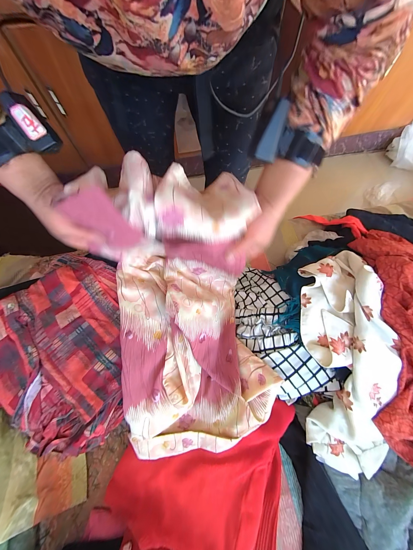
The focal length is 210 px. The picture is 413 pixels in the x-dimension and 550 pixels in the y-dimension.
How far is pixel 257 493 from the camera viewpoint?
14.06 inches

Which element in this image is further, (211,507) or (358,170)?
(358,170)

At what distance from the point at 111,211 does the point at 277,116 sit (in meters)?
0.242

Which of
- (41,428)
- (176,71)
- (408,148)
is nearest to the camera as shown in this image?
(176,71)

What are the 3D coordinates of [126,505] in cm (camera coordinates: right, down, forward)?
(-13.6, 39.0, 35.4)

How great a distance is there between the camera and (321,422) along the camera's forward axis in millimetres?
351

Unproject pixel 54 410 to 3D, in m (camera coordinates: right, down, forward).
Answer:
(-0.232, 0.207, 0.321)

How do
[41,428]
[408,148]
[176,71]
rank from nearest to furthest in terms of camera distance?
[176,71], [41,428], [408,148]

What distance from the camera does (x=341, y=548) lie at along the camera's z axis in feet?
1.119

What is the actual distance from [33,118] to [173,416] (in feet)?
1.563

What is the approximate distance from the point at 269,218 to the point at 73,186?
0.915 ft

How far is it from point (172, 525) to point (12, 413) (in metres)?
0.310

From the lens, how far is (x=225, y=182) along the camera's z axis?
33.5 centimetres

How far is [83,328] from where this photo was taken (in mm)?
354

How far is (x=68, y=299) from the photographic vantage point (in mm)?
375

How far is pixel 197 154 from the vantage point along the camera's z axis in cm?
110.7

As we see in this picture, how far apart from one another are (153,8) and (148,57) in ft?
0.216

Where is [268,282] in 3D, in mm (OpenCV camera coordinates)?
(134, 16, 455)

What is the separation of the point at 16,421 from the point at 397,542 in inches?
24.34

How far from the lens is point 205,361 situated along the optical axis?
1.303 ft

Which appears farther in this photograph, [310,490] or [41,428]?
[310,490]

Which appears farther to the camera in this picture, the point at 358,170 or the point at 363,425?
the point at 358,170

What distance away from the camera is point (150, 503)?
354 mm
